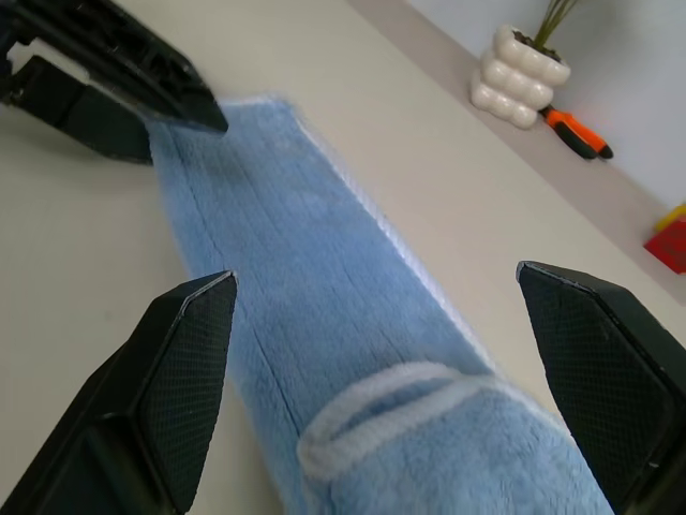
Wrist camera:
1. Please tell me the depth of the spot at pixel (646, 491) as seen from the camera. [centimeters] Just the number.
6.1
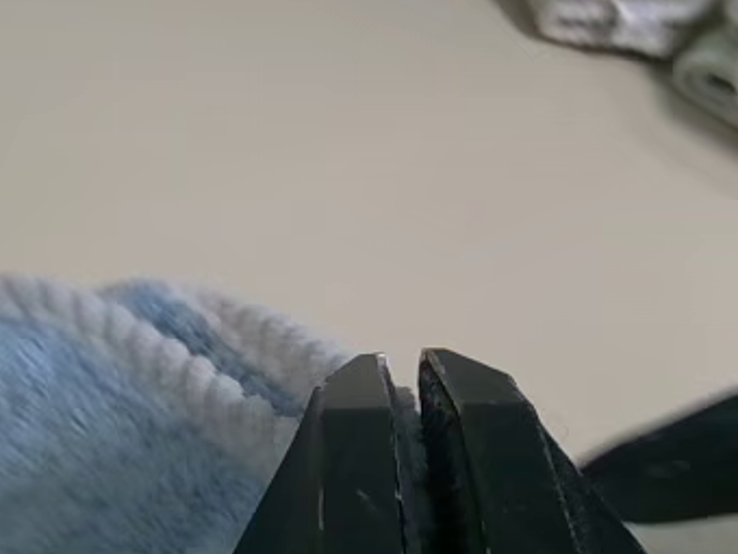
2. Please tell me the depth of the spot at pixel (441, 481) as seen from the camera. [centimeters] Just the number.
7.7
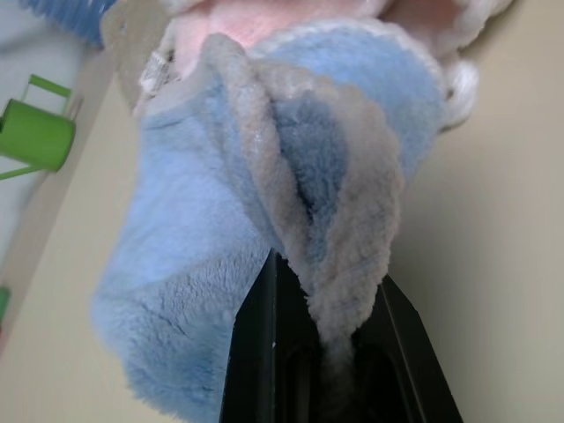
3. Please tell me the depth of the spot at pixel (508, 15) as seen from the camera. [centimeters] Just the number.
10.0
